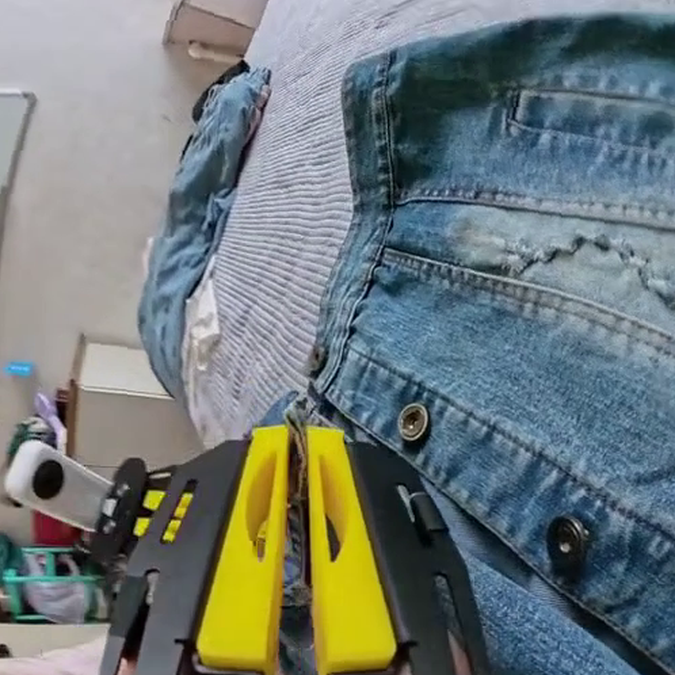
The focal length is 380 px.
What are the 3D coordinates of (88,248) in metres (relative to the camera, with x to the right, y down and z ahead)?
(-0.980, -0.406, 1.340)

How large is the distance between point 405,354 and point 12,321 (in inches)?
66.21

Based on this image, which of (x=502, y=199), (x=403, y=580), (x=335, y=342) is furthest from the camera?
(x=335, y=342)

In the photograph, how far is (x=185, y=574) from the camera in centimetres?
5.9

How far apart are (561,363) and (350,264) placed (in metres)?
0.179

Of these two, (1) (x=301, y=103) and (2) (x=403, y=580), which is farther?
(1) (x=301, y=103)

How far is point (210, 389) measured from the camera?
0.575 metres

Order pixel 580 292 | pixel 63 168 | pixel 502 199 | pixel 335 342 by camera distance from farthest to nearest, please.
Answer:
pixel 63 168 → pixel 335 342 → pixel 502 199 → pixel 580 292

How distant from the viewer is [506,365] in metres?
0.177

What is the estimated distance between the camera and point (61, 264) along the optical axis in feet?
4.245

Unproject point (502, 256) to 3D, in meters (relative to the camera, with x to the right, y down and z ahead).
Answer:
(0.085, -0.045, 0.191)

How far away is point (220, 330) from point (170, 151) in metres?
1.236

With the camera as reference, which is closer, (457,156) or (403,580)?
(403,580)

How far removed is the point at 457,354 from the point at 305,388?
0.520 feet

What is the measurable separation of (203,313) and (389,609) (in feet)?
1.951

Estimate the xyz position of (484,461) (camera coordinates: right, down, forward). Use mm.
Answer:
(72, 57, 171)

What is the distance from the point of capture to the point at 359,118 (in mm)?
268

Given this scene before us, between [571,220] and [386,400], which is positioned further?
[386,400]

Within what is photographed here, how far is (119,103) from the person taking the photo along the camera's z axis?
1244mm

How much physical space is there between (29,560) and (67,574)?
213mm

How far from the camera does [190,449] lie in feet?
4.178

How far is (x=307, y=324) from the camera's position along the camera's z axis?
35.2 centimetres

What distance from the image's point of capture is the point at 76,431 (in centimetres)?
102.6
